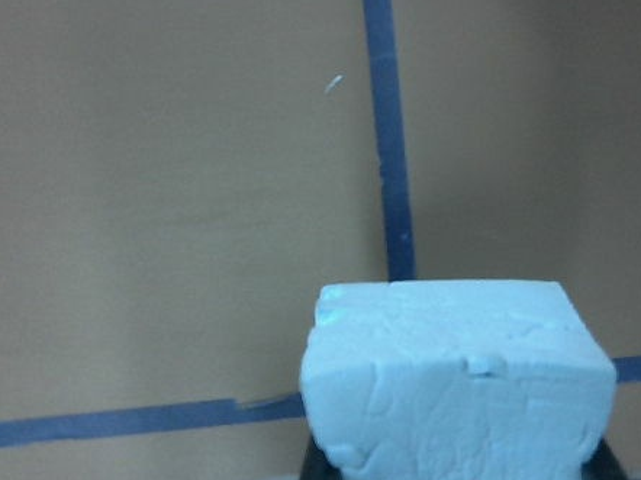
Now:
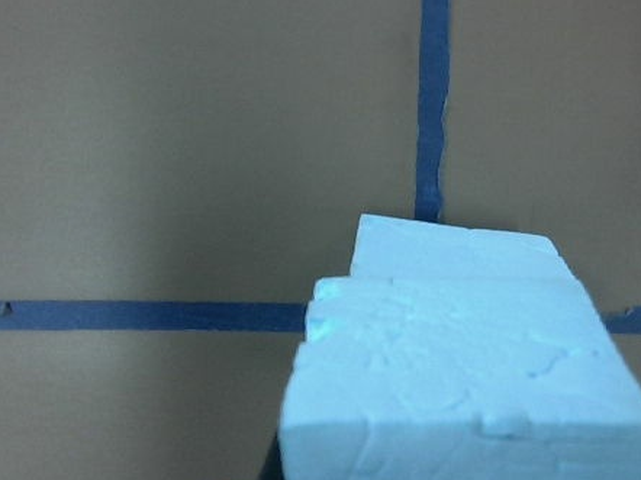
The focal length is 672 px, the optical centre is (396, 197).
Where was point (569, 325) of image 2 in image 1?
moved
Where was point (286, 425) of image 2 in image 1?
moved
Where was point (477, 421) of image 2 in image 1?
moved
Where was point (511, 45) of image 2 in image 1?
out of view
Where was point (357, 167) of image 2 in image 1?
out of view
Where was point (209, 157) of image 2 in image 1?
out of view
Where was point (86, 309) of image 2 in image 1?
out of view
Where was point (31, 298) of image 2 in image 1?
out of view
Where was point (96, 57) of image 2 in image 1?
out of view
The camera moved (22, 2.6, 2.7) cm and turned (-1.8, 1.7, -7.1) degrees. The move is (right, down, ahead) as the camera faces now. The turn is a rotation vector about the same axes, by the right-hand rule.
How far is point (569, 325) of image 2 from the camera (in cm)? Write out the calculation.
Same point in image 1: it moved, so can't triangulate
Depth: about 14.3 cm
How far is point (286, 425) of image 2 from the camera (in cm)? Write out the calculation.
Same point in image 1: it moved, so can't triangulate
Depth: about 11.3 cm
